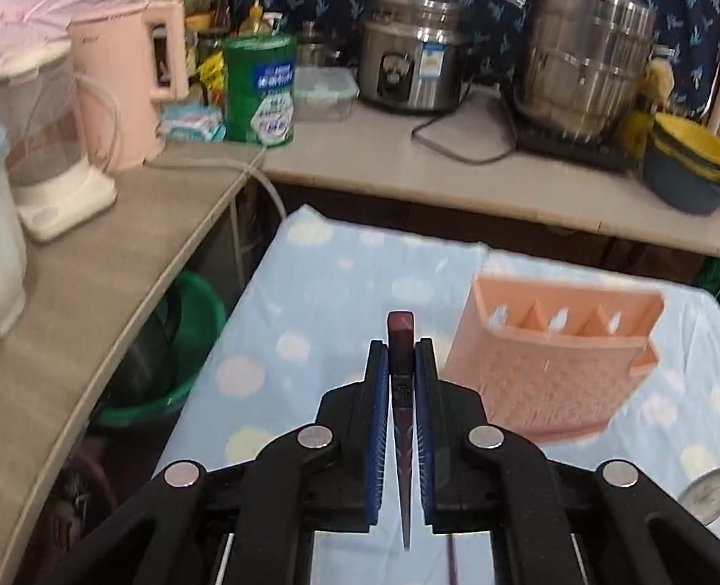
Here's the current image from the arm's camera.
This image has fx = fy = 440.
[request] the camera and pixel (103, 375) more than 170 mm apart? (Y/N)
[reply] Y
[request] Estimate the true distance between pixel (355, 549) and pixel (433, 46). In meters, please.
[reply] That's roughly 0.84 m.
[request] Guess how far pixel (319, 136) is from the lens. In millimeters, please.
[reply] Depth: 765 mm.
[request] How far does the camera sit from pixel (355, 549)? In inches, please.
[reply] I'd estimate 12 in.
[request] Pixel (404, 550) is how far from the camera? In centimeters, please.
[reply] Pixel (404, 550) sits about 30 cm away.
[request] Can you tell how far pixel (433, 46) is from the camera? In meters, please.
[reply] It's 0.76 m away.
